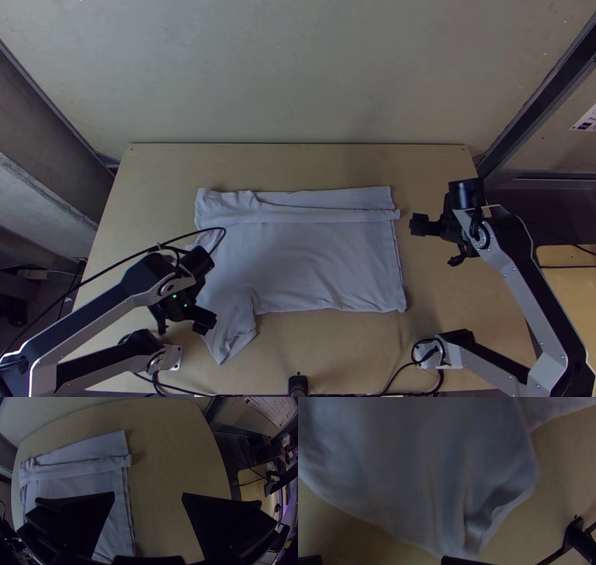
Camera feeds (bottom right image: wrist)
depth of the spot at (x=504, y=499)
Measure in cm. 18.5 cm.
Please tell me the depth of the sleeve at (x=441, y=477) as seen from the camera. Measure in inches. The camera is 6.6 in from the sleeve at (x=441, y=477).
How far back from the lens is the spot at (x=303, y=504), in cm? I'd say 13.3 cm.
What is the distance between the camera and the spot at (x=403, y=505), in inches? Roughly 6.4 in.
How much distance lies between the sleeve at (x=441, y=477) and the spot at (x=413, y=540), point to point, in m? Best guess: 0.062 m.
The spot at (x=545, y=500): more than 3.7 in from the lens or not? yes
